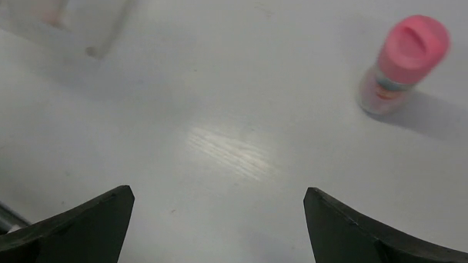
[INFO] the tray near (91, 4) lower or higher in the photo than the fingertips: higher
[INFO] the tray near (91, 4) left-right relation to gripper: left
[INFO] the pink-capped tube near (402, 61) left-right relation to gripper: right
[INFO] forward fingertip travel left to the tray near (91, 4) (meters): 0.30
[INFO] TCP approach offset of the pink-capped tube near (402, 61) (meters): 0.11
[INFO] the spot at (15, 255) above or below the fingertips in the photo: below
